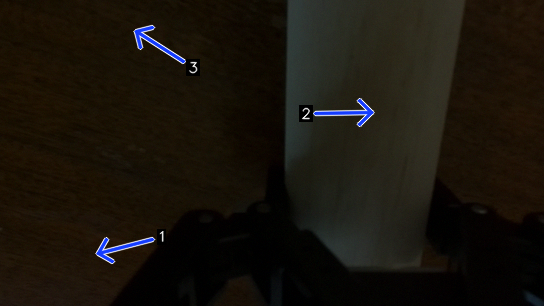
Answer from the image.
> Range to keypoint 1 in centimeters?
About 19.3 centimeters
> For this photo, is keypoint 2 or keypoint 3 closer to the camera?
Keypoint 2
